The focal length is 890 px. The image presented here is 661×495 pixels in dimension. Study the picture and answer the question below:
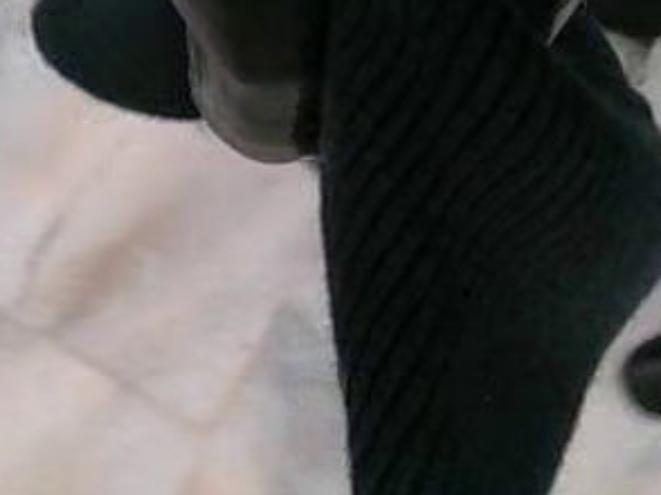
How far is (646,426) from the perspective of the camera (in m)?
0.700

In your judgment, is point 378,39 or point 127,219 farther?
point 127,219

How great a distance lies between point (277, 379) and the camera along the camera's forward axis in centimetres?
73.1

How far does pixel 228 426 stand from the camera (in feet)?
2.441

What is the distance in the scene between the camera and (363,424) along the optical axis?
0.068 metres

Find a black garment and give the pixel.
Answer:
(480, 331)

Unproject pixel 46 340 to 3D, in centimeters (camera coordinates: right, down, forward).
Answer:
(-24.0, 7.9, 75.2)

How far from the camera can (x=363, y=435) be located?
0.223 ft

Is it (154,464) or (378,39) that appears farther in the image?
(154,464)

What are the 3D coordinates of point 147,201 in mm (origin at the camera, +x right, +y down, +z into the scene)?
(-148, -37, 720)

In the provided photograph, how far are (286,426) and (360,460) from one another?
26.87 inches

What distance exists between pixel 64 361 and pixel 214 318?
0.138 meters

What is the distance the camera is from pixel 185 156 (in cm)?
71.1

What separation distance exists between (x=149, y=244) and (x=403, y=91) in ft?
2.243

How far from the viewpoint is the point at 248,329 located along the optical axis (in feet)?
2.387

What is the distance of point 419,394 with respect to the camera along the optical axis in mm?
66

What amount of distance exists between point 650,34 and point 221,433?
45.3cm
